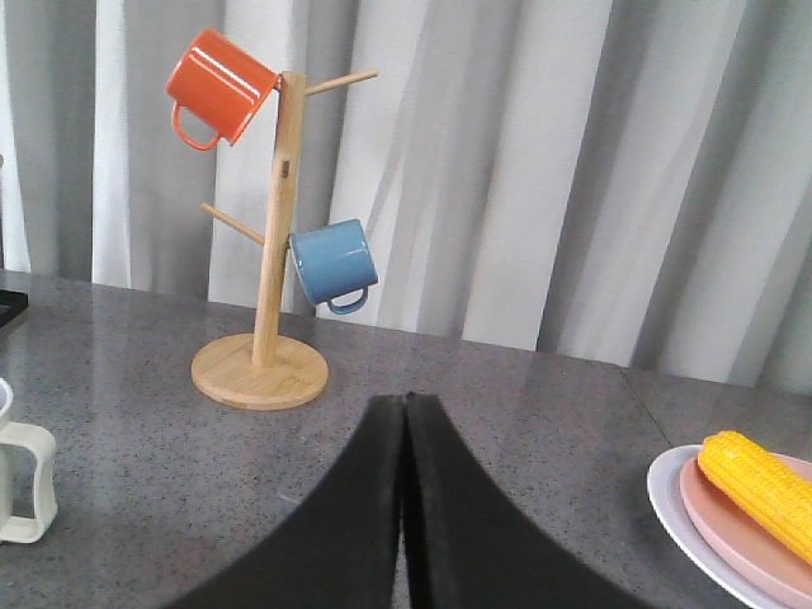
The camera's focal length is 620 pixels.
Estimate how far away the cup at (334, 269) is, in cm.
55.4
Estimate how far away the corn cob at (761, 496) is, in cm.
47.8
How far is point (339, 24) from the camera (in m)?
0.662
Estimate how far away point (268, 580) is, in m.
0.060
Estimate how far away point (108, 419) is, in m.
0.515
